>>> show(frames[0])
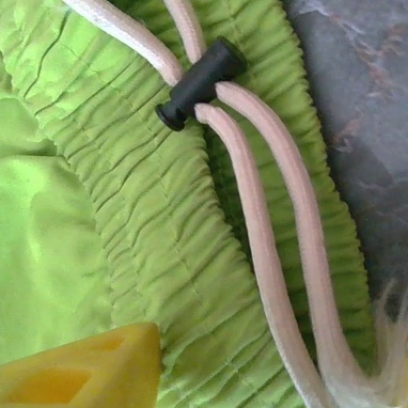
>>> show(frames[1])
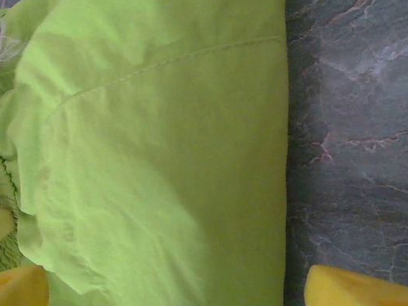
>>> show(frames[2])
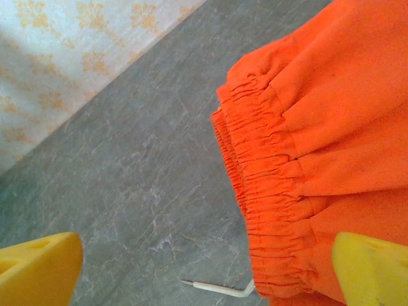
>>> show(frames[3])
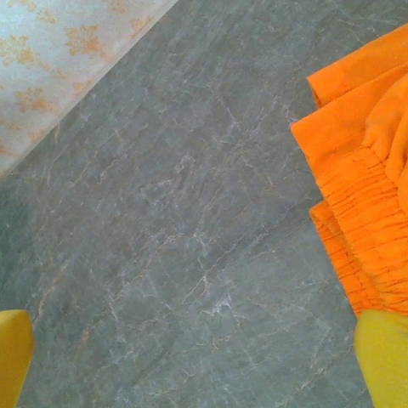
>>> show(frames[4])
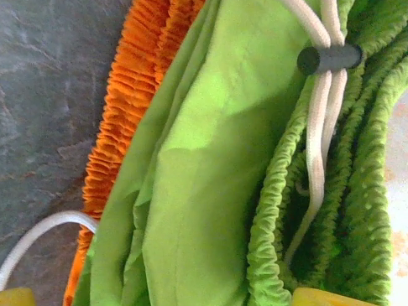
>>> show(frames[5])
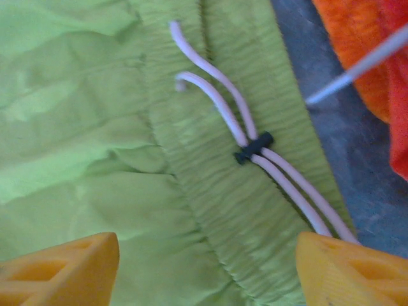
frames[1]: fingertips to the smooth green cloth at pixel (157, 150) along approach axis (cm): 2.7
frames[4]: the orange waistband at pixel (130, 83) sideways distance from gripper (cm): 1.6 left
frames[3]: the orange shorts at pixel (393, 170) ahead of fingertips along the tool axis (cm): 11.8
